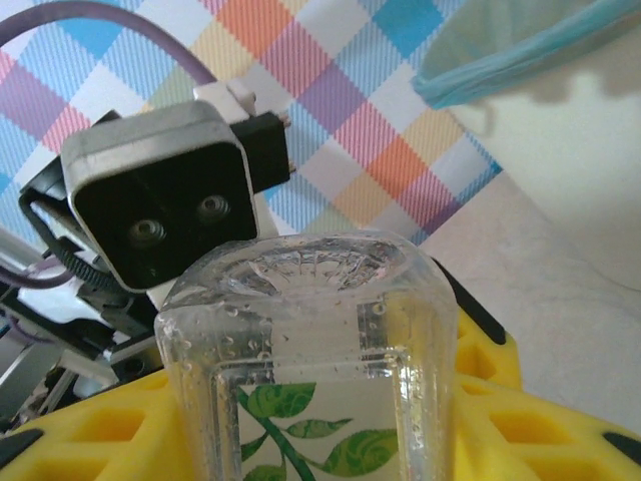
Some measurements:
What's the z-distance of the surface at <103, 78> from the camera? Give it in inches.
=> Approximately 23.2 inches.
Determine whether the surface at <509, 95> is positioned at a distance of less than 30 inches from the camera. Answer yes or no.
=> Yes.
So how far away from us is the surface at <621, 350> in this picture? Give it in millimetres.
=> Approximately 373 millimetres.
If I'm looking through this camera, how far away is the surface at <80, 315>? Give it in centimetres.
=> Approximately 39.5 centimetres.
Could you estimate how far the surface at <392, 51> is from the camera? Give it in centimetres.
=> Approximately 64.9 centimetres.
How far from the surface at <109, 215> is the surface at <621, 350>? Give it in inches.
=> Approximately 17.9 inches.
